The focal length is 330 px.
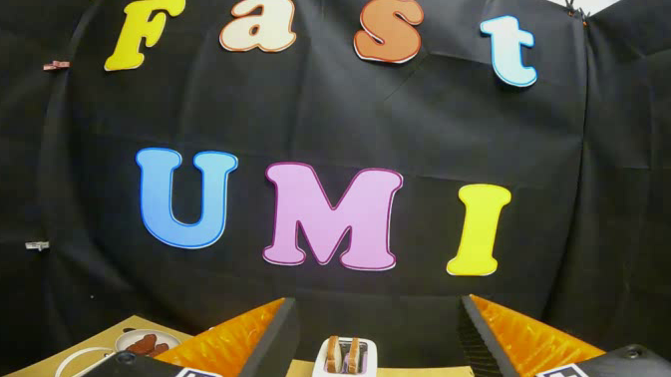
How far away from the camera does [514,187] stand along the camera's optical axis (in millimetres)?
844

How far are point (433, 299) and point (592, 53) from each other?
3.769 feet

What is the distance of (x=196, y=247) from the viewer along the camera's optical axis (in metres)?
0.86

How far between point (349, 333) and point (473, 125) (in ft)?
2.51

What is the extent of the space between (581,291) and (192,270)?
1.17 meters

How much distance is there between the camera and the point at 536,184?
84.3 centimetres

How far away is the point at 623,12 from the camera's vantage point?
0.65m

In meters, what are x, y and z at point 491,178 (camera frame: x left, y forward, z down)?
(-0.436, 0.847, -0.030)

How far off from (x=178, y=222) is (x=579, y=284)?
1.22m

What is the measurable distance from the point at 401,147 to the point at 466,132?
197mm

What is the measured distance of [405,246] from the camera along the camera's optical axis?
2.767 ft

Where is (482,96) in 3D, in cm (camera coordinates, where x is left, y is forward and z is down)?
(-42.6, 85.8, -31.2)

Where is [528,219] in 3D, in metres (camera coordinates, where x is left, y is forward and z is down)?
(-0.564, 0.840, 0.115)

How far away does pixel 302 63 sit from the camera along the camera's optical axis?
0.87 metres

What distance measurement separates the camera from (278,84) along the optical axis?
2.859 ft

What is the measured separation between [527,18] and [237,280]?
4.501 ft

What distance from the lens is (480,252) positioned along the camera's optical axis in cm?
84.0

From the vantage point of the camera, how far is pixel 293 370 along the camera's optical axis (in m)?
0.74
